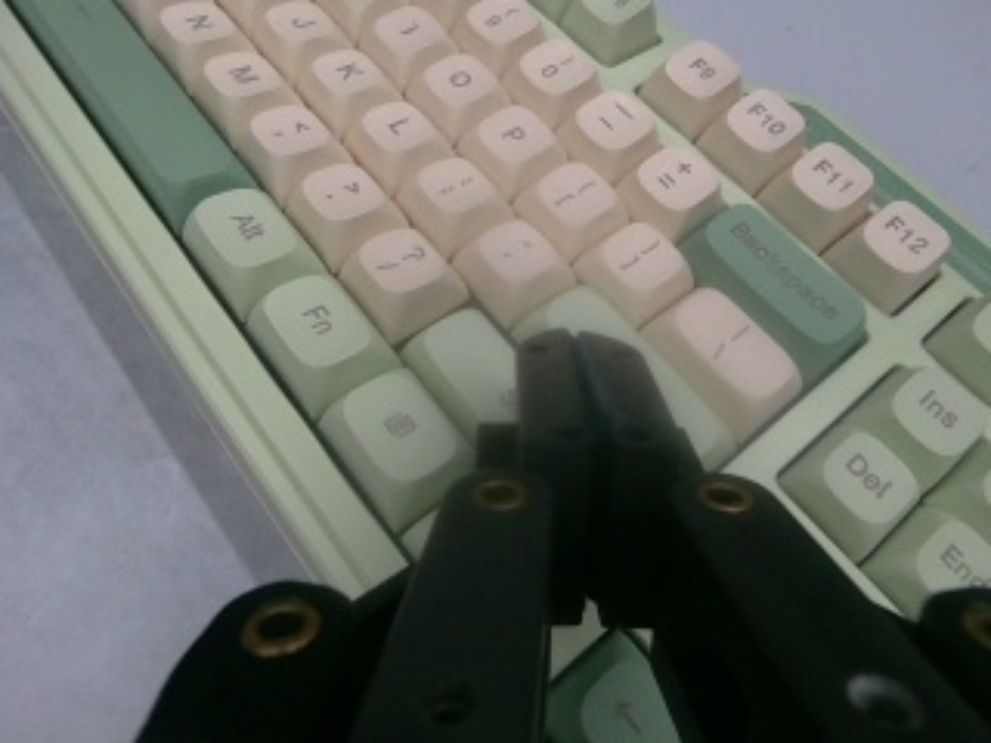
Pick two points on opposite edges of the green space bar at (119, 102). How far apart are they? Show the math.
Real span ≈ 1.8 cm
Edges: (93, 122), (165, 69)
Span in the image = √((165 − 93)² + (122 − 69)²) = 89 px
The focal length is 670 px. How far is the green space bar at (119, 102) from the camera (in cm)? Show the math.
Depth = focal length × real span / span in the image = 670 × 1.8 / 89 = 13.6 cm
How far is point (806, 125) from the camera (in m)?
0.155
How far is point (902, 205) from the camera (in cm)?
13.3
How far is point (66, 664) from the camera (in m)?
0.105
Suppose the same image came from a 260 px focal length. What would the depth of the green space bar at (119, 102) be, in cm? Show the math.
Depth = focal length × real span / span in the image = 260 × 1.8 / 89 = 5.3 cm
